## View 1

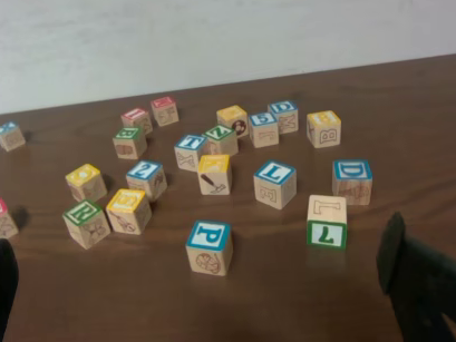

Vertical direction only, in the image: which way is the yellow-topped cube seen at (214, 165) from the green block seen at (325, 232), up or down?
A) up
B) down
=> A)
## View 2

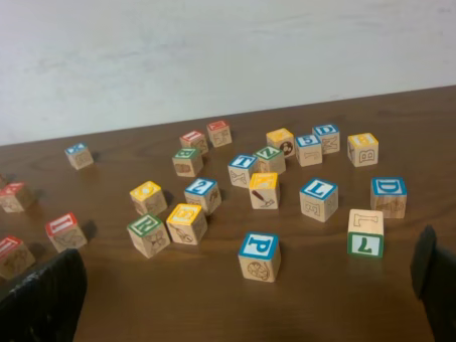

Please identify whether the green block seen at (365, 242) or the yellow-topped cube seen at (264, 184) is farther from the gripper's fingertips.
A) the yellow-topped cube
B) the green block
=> A)
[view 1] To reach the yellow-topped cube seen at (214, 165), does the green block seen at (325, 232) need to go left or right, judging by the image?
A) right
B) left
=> B)
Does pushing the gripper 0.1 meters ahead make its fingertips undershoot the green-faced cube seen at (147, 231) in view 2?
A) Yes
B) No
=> A)
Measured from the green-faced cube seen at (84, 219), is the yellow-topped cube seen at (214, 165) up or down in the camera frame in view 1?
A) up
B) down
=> A)
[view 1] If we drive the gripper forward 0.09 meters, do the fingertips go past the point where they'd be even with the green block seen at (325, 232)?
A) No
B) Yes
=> A)
